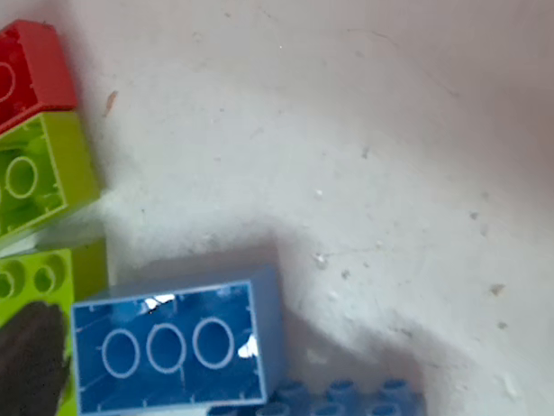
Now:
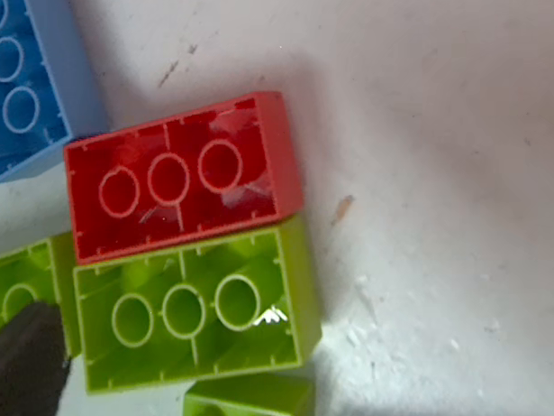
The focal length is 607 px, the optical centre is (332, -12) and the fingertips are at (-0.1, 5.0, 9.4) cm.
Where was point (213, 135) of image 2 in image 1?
out of view
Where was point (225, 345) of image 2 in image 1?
[16, 211]
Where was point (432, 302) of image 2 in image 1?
[179, 152]
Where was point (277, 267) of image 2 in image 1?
[44, 141]
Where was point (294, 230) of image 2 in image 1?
[68, 122]
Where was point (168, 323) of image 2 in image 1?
out of view
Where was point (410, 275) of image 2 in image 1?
[161, 137]
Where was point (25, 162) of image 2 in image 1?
out of view
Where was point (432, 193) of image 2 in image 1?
[169, 72]
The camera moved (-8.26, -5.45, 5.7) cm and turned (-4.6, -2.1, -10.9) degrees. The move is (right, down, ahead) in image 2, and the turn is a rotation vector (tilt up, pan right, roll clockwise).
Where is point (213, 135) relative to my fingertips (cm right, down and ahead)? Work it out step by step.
In image 1: out of view, so can't triangulate
Depth ≈ 17.3 cm
Right of the camera ≈ -3.4 cm
Down from the camera ≈ 3.9 cm
Offset = (right, down, depth) - fingertips = (-3.4, 3.9, 17.3) - (-0.1, 5.0, 9.4) = (-3.3, -1.1, 7.9) cm
Between the fingers? no
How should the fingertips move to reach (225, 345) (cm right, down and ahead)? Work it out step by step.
In image 1: (16, 211)
Lens distortion: small
Corrected for the turn = (16, 211) rotated by (4.6, 2.1, 10.9) degrees = (20, 95)
Parallax in y = 95 - 345 = -250 px
Pixels from centre = 95 - (-12) = 107 px
Depth = (focal length · move down - pixels from centre · move ahead) / parallax = (607 · (-5.45) - 107 · 5.7) / (-250) = (-3308.15 - 609.9) / (-250) = -3918.05 / (-250) = 15.7 cm
Right of the camera ≈ -2.7 cm
Down from the camera ≈ 8.6 cm
Offset = (right, down, depth) - fingertips = (-2.7, 8.6, 15.7) - (-0.1, 5.0, 9.4) = (-2.6, 3.6, 6.3) cm
Between the fingers? no
